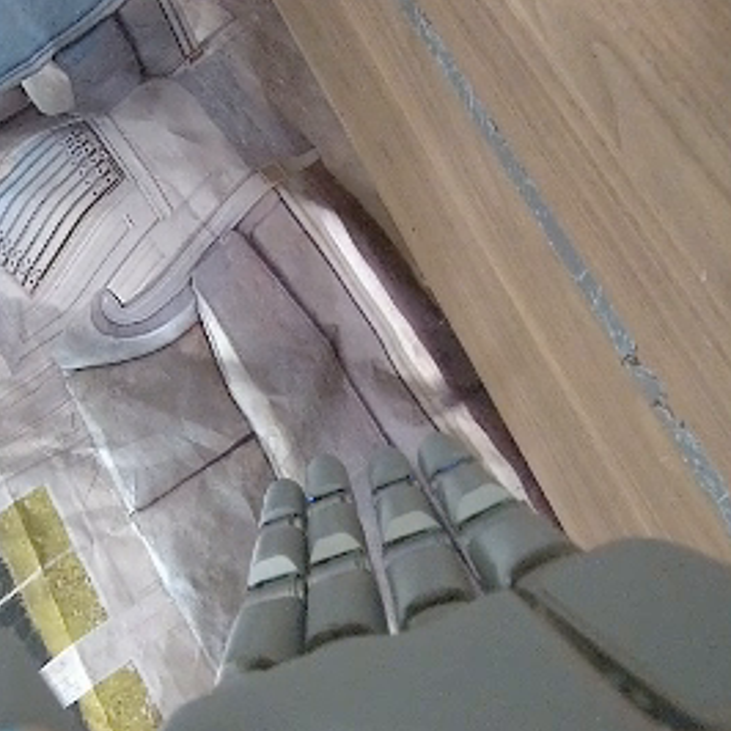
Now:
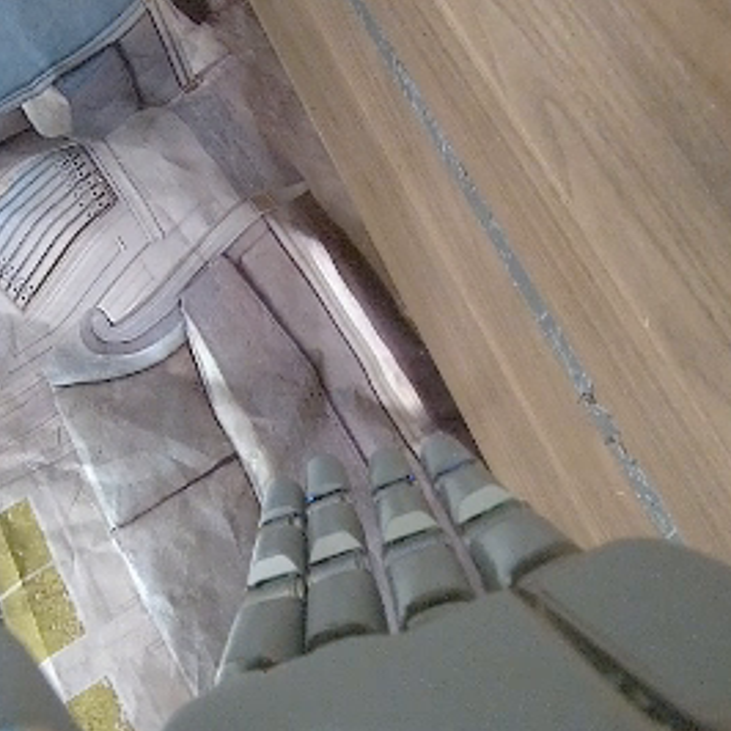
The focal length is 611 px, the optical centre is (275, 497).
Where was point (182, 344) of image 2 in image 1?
[195, 323]
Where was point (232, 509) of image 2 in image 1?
[250, 489]
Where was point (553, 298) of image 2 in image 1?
[594, 255]
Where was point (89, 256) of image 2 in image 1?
[97, 236]
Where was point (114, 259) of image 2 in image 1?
[122, 238]
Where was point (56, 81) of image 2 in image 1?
[55, 55]
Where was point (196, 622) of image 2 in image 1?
[218, 604]
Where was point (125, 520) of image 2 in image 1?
[143, 504]
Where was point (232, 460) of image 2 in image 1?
[249, 440]
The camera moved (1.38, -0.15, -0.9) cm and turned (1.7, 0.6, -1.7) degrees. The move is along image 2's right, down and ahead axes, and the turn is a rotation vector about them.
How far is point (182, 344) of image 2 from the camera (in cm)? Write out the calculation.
Match in image 1: (195, 323)
Lens distortion: small, but non-square pixels can throw off triangulation
Depth by eye: about 68.9 cm
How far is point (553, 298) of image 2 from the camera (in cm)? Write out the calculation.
Match in image 1: (594, 255)
Lens distortion: small, but non-square pixels can throw off triangulation
Depth by eye: about 31.0 cm
